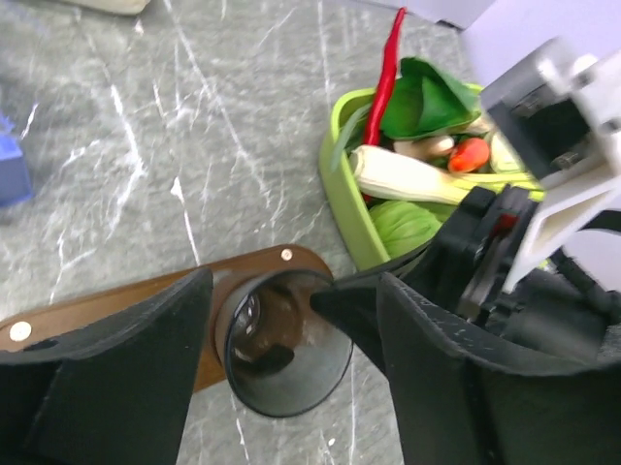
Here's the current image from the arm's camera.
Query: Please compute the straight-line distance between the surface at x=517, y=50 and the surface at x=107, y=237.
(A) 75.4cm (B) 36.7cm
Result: (A) 75.4cm
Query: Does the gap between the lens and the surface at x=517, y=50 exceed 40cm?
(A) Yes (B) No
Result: (A) Yes
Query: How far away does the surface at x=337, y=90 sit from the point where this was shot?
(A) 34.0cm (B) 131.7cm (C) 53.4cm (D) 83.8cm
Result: (C) 53.4cm
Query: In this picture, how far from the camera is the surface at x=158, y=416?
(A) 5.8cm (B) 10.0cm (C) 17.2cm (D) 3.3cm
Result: (B) 10.0cm
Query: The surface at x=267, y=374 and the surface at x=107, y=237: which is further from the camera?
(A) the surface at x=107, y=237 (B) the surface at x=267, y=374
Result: (A) the surface at x=107, y=237
